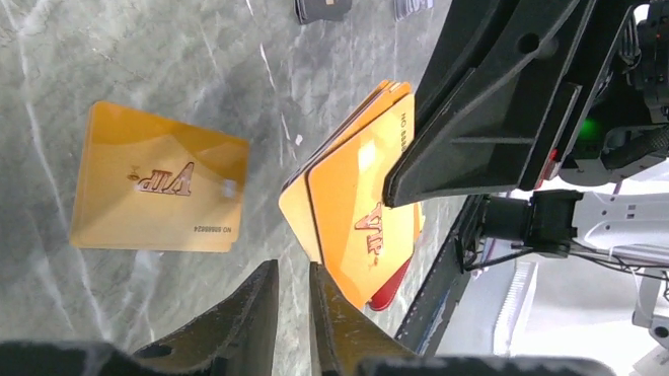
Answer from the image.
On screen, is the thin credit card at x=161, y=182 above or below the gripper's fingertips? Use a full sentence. In the photo, the thin credit card at x=161, y=182 is above the gripper's fingertips.
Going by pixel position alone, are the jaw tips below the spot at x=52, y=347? No.
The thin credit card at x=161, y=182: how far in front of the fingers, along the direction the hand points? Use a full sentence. For the fingertips to be even with the thin credit card at x=161, y=182, the arm must advance 0.051 metres.
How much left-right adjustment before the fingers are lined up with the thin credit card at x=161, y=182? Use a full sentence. The side offset from the fingertips to the thin credit card at x=161, y=182 works out to 0.059 metres to the left.
